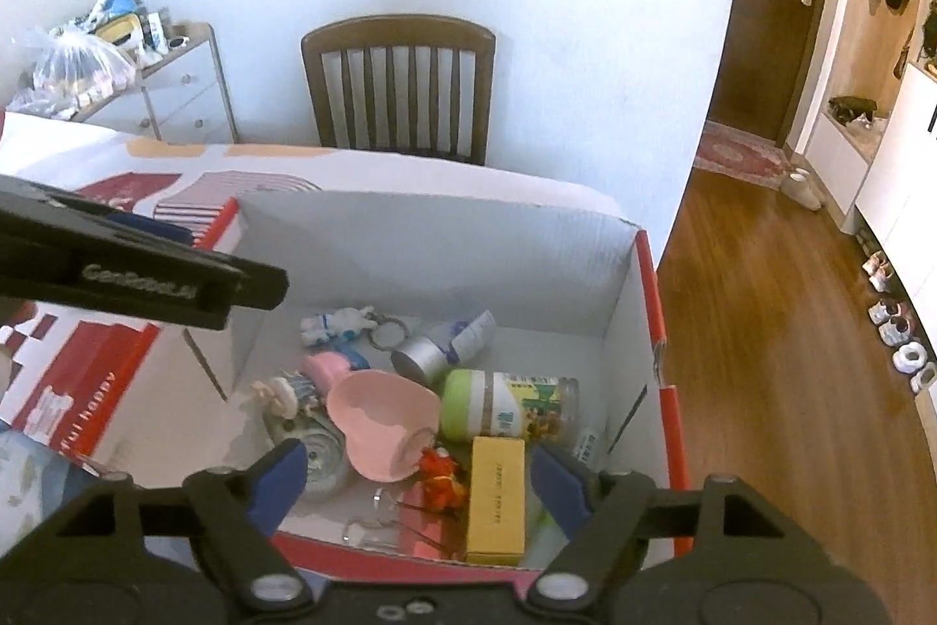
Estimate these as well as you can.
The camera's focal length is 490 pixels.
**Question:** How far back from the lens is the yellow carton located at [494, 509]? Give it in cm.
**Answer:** about 24.6 cm

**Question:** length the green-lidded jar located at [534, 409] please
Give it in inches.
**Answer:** about 3.2 in

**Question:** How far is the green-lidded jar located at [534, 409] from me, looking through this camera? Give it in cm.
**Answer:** about 27.4 cm

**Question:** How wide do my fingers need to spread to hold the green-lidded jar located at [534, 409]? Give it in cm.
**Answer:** about 3.7 cm

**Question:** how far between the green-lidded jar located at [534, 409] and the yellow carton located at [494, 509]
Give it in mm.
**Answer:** about 63 mm

